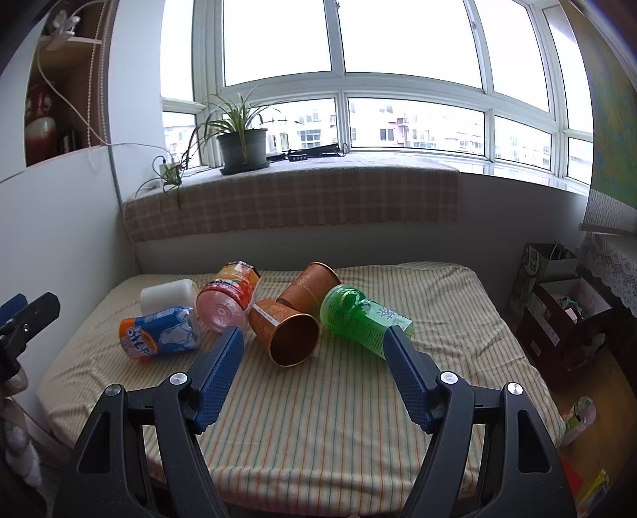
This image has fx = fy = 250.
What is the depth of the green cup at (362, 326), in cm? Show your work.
Physical size ~ 5.5 cm
Edges: (354, 341), (376, 302)
Size in the image = sqrt((376 - 354)**2 + (341 - 302)**2) = 45 px
Distance from the camera = focal length * physical size / size in the image = 250 * 5.5 / 45 = 30.6 cm
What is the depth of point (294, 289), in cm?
34.3
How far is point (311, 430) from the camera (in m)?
0.210
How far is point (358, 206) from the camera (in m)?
0.533
